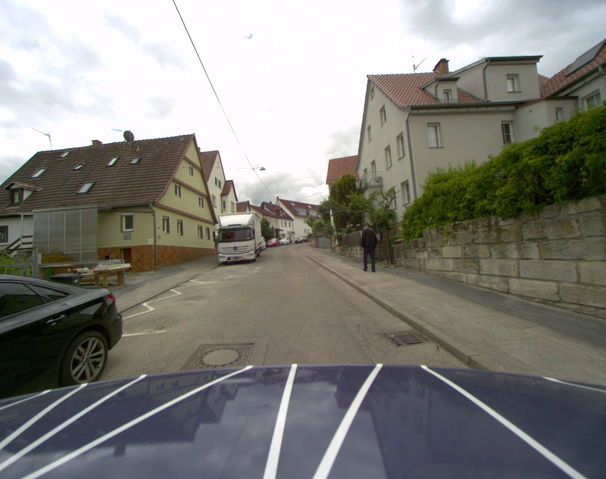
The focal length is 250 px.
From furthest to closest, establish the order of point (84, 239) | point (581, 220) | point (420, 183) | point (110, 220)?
point (110, 220) > point (84, 239) > point (420, 183) > point (581, 220)

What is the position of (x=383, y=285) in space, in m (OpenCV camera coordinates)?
(2.29, 1.32, 7.29)

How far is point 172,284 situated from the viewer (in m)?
10.0

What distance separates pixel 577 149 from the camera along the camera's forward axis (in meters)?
3.50

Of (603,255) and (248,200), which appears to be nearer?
(603,255)

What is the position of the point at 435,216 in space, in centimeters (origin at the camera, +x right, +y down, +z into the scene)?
(373, -66, 724)

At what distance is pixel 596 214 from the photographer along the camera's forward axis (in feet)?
11.1

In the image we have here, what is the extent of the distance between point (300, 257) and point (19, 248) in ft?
57.5

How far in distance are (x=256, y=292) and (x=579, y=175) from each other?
728cm

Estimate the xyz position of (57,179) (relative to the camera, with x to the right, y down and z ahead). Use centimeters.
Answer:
(-1844, -448, 1823)

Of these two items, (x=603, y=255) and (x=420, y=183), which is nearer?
(x=603, y=255)

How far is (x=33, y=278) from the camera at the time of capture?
5.30 m

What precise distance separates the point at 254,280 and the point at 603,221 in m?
9.13

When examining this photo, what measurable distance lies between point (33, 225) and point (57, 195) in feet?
7.96

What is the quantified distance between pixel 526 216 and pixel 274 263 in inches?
531

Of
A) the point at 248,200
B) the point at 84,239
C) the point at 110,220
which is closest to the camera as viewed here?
the point at 84,239

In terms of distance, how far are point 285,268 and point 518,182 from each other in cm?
1032

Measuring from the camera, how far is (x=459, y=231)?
19.7 ft

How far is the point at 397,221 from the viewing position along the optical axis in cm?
1563

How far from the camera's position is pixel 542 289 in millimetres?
4158

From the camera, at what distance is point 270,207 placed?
58.5 m

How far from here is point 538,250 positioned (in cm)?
423
